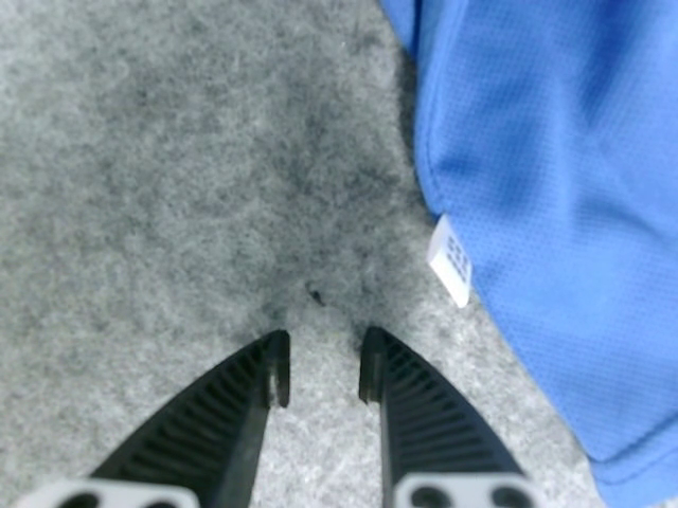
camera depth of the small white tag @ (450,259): 11.2 centimeters
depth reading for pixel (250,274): 12.0 centimeters
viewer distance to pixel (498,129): 11.6 centimeters
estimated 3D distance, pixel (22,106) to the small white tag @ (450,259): 10.9 centimeters
